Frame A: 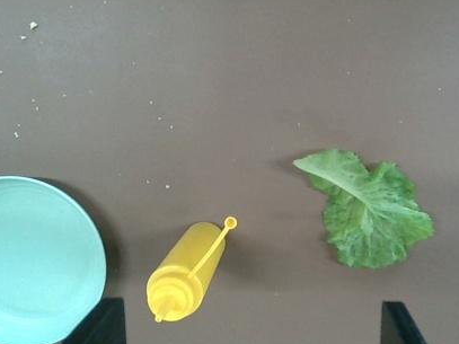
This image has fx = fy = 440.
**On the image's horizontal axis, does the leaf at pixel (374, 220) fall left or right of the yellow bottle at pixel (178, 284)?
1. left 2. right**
2.

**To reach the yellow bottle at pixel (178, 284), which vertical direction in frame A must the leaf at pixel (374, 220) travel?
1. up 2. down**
2.

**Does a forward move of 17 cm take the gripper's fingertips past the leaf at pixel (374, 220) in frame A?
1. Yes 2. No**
2.

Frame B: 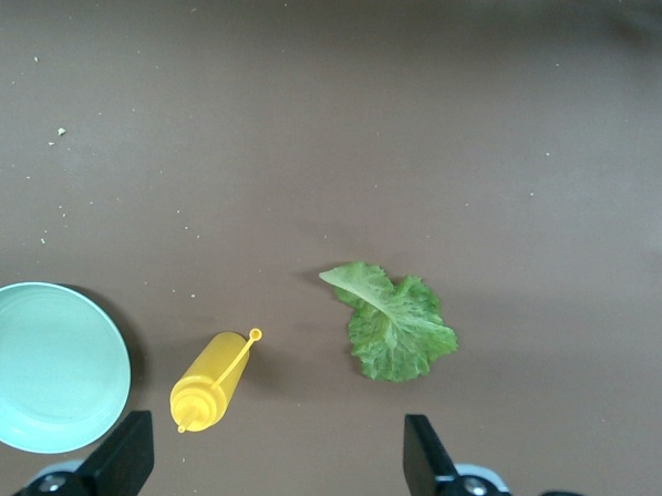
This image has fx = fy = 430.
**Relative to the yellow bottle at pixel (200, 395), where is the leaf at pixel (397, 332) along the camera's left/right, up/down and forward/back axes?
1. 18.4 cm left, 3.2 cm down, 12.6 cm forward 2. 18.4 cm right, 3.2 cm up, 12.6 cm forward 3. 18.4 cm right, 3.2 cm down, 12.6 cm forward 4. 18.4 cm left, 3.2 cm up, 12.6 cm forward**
2.

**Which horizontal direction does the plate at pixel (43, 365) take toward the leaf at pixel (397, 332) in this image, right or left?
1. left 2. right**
2.

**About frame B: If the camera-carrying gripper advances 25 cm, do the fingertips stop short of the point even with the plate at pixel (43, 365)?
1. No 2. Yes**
2.

